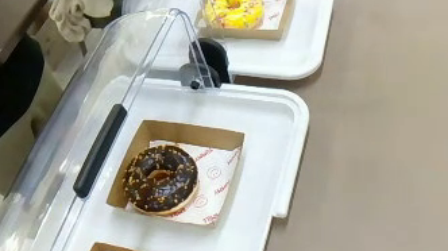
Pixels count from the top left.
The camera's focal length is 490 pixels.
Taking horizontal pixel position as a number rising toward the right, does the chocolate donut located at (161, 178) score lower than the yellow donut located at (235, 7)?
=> yes
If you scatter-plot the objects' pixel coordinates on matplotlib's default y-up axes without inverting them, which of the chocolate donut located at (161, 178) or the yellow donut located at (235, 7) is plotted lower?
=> the yellow donut
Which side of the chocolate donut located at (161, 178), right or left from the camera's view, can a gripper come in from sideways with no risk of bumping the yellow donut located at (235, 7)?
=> left
